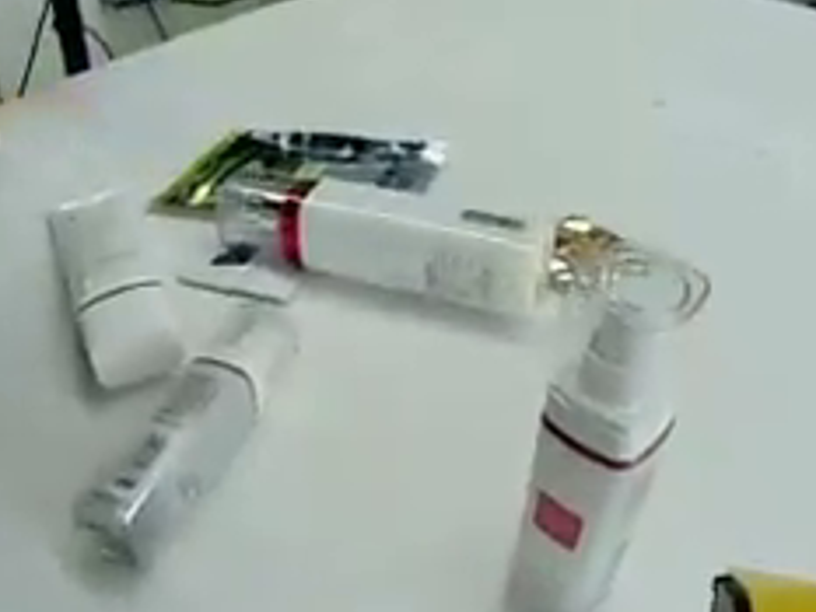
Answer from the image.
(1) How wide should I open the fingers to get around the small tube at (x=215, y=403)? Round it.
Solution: Close to 3 centimeters.
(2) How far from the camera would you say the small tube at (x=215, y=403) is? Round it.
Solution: That's 27 centimeters.
